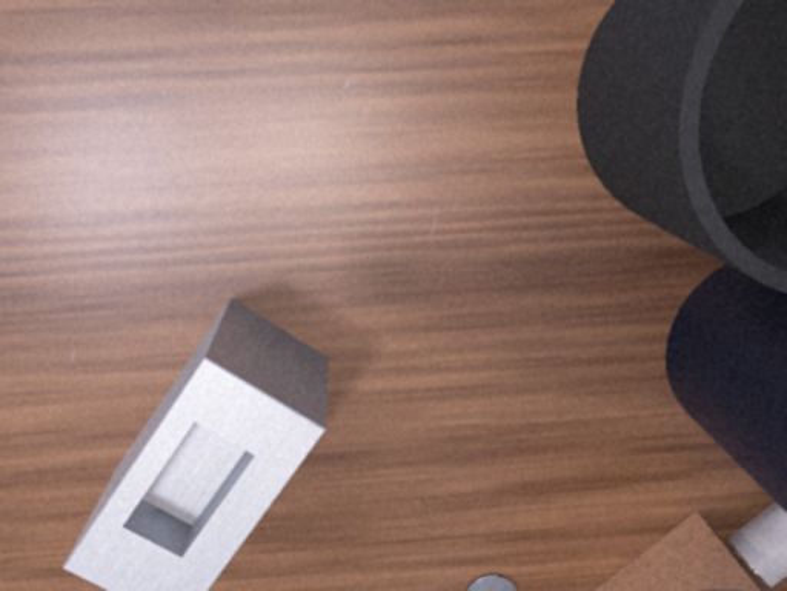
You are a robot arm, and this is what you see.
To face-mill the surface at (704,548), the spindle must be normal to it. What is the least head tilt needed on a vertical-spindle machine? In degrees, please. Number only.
90
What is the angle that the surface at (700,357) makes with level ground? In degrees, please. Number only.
90
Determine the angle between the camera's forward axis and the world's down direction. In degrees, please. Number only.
18
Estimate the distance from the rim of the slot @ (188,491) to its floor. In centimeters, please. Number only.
1.6
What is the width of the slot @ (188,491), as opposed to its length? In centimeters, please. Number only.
1.9
